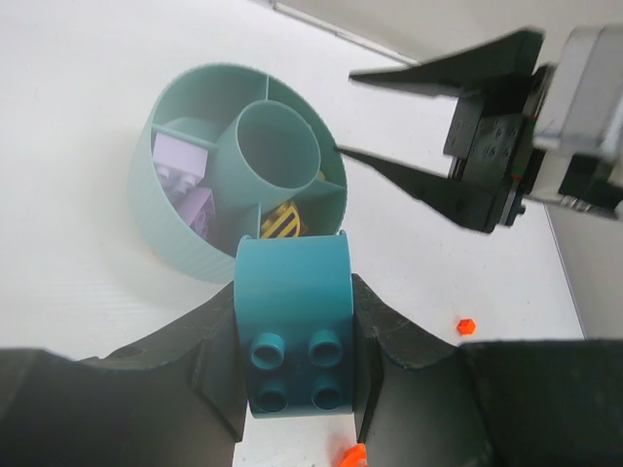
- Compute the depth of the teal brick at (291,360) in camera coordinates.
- 10.9 centimeters
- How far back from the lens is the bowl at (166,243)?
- 24.4 centimeters
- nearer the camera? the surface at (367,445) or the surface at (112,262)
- The surface at (367,445)
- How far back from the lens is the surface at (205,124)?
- 31.7 centimeters
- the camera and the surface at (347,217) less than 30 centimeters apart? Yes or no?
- No
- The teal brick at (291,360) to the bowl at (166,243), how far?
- 16.4 centimeters
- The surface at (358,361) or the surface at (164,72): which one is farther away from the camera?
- The surface at (164,72)
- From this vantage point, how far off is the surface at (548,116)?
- 13.5 centimeters
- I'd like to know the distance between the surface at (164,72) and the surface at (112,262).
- 18.0 centimeters
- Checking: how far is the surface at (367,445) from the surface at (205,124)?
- 29.3 centimeters
